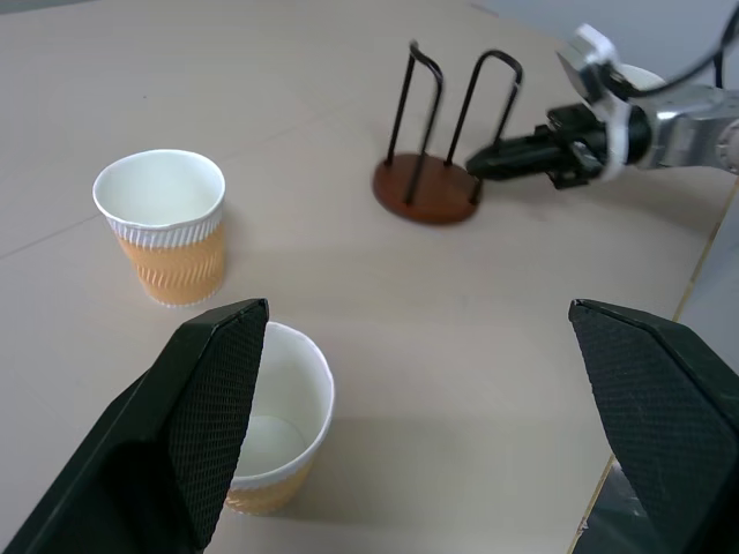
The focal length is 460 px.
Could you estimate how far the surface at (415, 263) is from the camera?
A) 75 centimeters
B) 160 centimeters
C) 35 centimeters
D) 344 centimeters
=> C
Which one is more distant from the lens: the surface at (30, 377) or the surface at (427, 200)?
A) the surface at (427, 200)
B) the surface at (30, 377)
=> A
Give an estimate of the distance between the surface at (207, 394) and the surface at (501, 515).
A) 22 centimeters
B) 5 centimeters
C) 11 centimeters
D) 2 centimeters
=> A
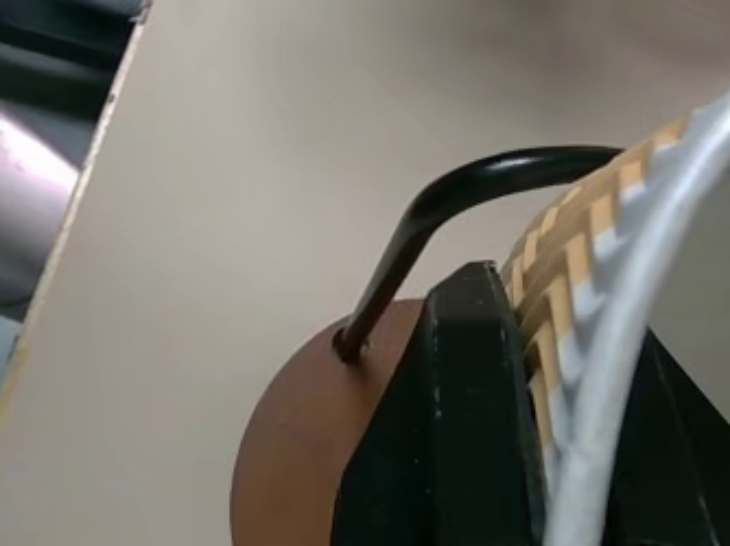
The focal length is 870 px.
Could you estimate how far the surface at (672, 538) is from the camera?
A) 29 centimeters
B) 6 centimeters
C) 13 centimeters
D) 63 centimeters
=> B
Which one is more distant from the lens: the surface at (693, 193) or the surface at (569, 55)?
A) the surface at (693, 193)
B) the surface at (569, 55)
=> B
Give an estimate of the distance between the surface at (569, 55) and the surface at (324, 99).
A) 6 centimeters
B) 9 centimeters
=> B
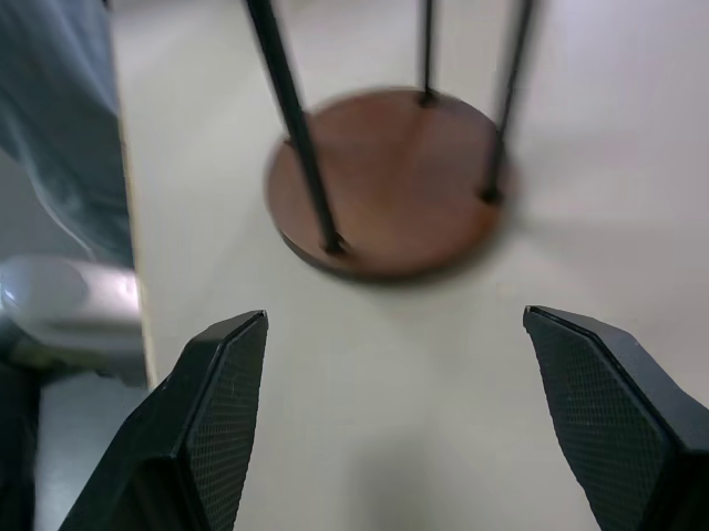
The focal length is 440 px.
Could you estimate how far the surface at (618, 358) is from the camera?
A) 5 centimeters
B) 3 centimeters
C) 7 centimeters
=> C
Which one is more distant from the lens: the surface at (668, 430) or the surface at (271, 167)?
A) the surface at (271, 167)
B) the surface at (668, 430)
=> A
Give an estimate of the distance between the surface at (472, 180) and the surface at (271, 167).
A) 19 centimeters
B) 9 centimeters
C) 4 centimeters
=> B
